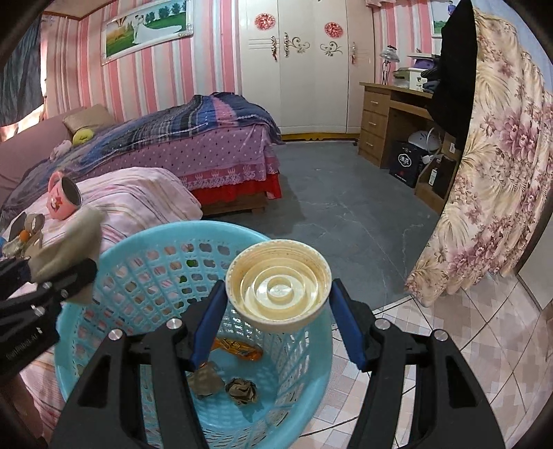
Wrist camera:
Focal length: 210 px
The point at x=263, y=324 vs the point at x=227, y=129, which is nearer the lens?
point at x=263, y=324
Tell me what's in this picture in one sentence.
A black gripper holds a round cream plastic piece over a teal perforated basket with a few small items in it, in a bedroom with a bed, a wooden desk and a floral curtain.
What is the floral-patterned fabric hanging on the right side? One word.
Curtain
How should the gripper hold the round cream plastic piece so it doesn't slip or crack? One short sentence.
Grip it by opposite sides of the rim with light, even pressure.
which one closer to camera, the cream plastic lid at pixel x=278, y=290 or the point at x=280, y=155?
cream plastic lid at pixel x=278, y=290
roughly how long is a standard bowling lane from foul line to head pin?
About 18 metres (60 feet)
